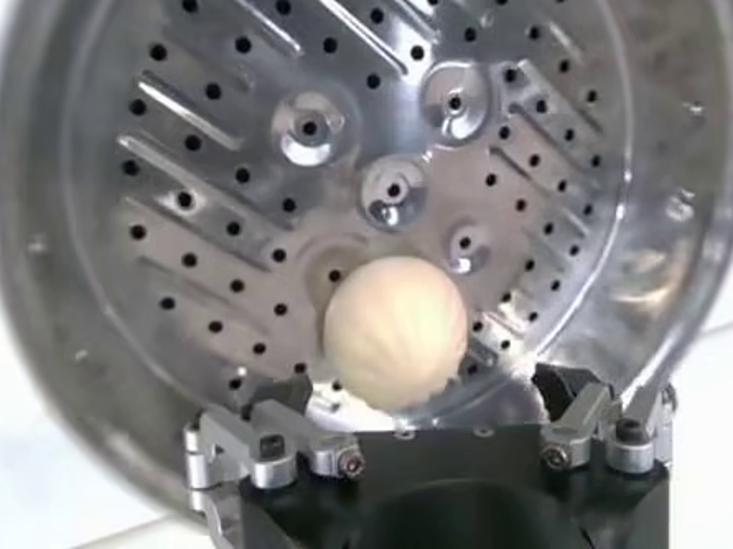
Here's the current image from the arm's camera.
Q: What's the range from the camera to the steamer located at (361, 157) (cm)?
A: Approximately 25 centimeters.
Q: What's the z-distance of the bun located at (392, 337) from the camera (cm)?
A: About 23 centimeters from the camera.
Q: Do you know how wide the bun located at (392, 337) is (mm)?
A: 66 millimeters or so.
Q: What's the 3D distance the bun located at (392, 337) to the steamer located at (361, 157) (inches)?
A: Close to 3 inches.
